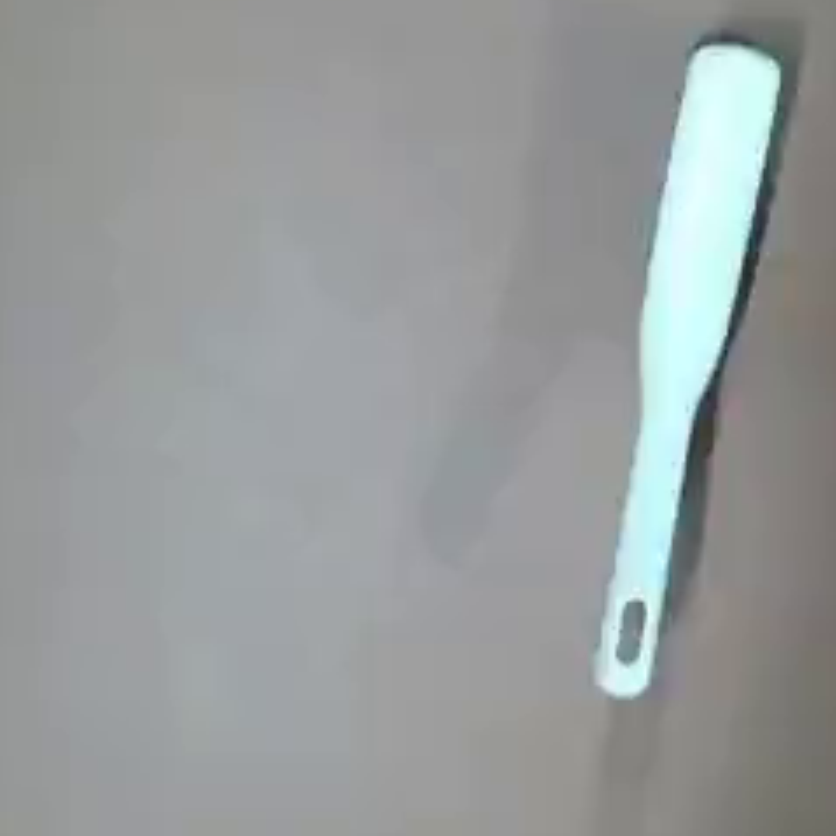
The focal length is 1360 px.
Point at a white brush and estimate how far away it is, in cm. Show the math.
Location: (732, 89)
Edges: (611, 695), (740, 47)
Span in the image = √((740 − 611)² + (695 − 47)²) = 661 px
True span ≈ 27.5 cm
Distance from the camera = focal length × true span / span in the image = 1360 × 27.5 / 661 = 56.6 cm
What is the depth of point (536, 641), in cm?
66.3
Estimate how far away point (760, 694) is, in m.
0.667
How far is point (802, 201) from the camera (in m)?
0.614
